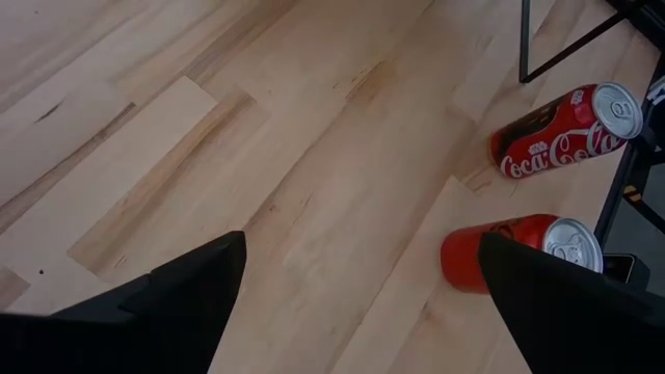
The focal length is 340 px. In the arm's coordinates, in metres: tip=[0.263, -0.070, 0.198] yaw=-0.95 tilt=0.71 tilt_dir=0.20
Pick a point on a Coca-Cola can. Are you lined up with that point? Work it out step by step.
Coca-Cola can: pixel (580, 128)
Going straight down, the gripper lands at: (270, 274)
Gap right in the picture ~ 0.241 m
Gap up in the picture ~ 0.122 m
Picture right, in the arm's axes = (cos(yaw), sin(yaw)) = (cos(-0.95), sin(-0.95)) = (0.582, -0.813)
Picture up, in the arm's axes = (-sin(yaw), cos(yaw)) = (0.813, 0.582)
Move = gap right * picture right + gap up * picture up = 0.241 * (0.582, -0.813) + 0.122 * (0.813, 0.582) = (0.239, -0.125) m
New position = tip + move = (0.263, -0.070) + (0.239, -0.125) = (0.502, -0.195) m
Length of the move = sqrt(0.239**2 + (-0.125)**2) = 0.270 m
Lined up (within 0.02 m)? 0.270 >= 0.02, so no
